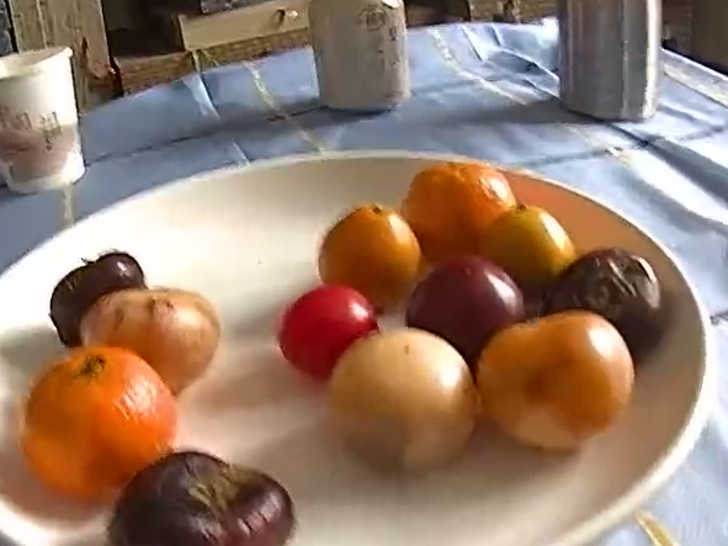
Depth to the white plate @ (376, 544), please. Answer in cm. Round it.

19 centimetres.

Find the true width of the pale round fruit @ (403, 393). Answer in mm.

42 millimetres.

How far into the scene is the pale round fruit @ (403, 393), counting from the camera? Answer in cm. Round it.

20 centimetres.

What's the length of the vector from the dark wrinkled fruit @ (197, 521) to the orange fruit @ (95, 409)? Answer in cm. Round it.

5 centimetres.

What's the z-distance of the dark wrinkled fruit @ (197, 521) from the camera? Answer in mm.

177 millimetres.

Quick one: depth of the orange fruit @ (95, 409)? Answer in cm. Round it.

20 centimetres.

